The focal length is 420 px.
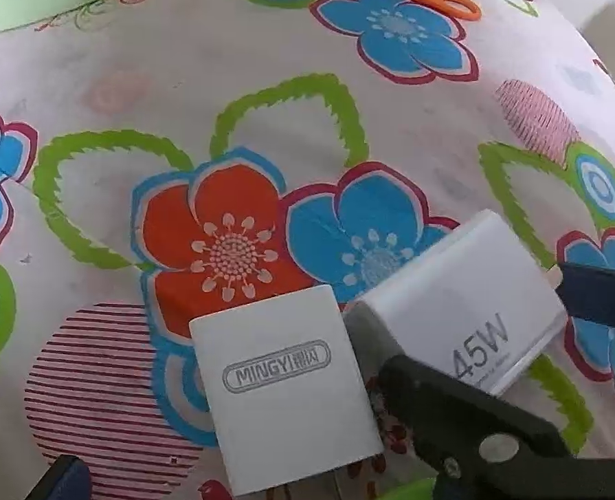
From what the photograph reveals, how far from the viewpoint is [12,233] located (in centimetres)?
12.8

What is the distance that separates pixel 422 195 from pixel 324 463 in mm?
102

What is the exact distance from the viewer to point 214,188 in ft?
0.471

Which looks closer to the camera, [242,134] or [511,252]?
[511,252]

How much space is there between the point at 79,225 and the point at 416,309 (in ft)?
0.370

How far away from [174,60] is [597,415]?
0.747ft

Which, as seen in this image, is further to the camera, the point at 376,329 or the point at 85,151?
the point at 85,151

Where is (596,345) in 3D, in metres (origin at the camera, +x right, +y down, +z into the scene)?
(0.118, 0.031, 0.139)

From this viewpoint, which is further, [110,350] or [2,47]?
[2,47]

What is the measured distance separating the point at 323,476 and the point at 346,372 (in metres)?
0.037

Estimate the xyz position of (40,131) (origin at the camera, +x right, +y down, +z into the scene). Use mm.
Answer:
(-109, -56, 148)

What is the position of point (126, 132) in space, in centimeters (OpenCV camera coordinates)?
(-6.8, -4.9, 15.1)

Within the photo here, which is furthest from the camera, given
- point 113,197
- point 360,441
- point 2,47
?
point 2,47

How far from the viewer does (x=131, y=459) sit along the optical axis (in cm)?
10.4

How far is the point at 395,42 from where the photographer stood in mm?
192

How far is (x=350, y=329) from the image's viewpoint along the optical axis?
114mm

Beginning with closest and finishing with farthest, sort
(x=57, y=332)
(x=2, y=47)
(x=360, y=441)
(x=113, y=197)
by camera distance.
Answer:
1. (x=360, y=441)
2. (x=57, y=332)
3. (x=113, y=197)
4. (x=2, y=47)

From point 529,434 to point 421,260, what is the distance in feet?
0.205

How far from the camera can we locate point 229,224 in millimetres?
138

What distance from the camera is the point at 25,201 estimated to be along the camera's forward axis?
5.28 inches

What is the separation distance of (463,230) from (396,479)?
0.077m

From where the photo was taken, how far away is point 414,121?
0.169 metres

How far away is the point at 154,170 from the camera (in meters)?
0.144
